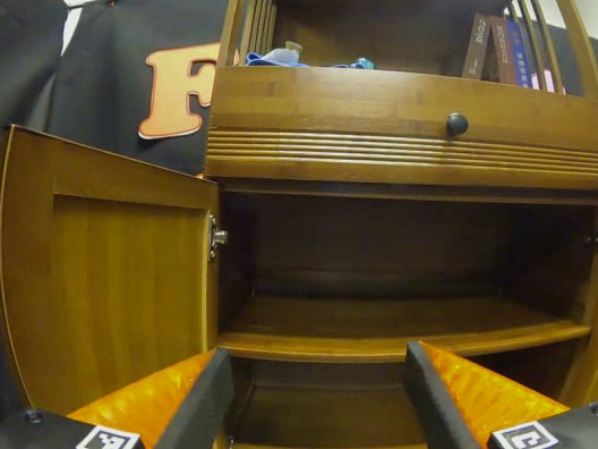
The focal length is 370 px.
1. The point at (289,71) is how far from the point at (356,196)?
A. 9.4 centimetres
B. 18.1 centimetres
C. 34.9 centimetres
B. 18.1 centimetres
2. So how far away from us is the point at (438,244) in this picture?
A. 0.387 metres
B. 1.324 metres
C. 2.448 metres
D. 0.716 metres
D. 0.716 metres
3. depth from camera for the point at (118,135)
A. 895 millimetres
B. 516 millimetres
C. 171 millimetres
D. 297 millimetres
A. 895 millimetres
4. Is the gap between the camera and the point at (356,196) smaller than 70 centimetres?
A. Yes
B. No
A. Yes
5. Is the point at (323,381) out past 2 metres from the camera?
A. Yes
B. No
B. No
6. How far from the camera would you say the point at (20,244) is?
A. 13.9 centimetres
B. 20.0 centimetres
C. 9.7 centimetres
A. 13.9 centimetres
